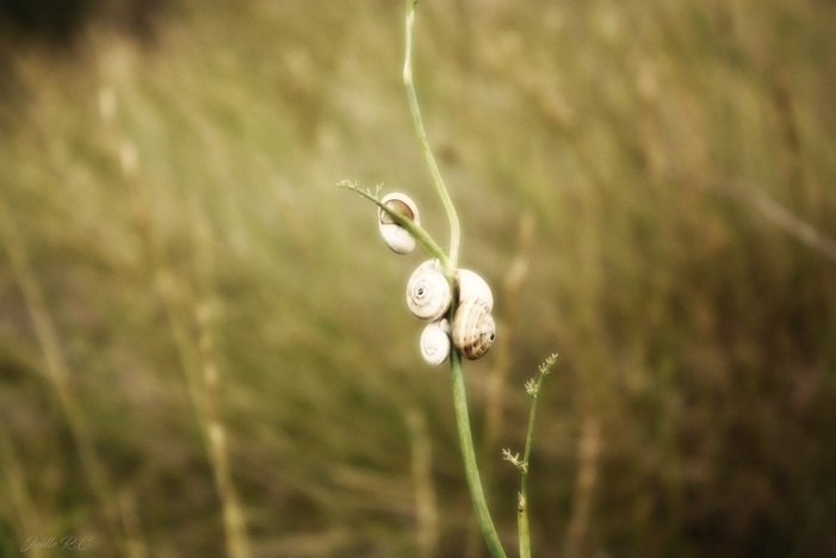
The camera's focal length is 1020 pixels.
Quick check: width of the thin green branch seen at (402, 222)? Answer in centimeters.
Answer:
0.2
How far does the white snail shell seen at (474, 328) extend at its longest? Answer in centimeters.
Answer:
1.4
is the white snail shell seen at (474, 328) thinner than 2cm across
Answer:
Yep.
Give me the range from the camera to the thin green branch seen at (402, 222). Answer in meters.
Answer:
0.229
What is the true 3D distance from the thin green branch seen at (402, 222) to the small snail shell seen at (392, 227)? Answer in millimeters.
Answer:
9
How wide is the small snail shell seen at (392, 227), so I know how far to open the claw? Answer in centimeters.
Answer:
1.0
